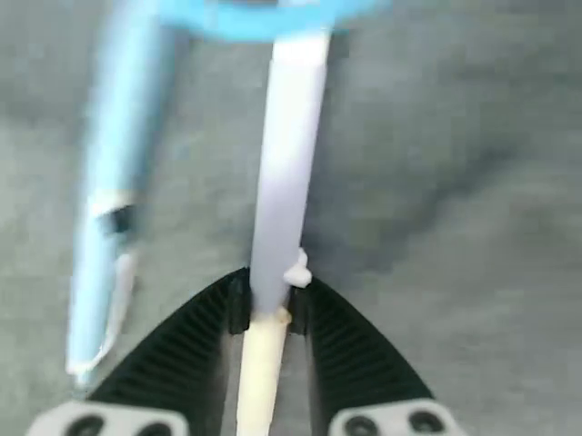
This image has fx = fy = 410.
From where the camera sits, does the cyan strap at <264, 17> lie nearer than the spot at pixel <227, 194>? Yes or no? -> yes
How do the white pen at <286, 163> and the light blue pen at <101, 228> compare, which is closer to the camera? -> the white pen
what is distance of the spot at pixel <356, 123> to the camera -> 10.4cm
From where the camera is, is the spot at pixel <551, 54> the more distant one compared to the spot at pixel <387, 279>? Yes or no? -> no
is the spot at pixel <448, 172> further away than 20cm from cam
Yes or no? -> no
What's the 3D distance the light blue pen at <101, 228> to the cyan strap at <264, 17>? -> 7.6cm
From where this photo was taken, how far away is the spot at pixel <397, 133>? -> 10.5cm
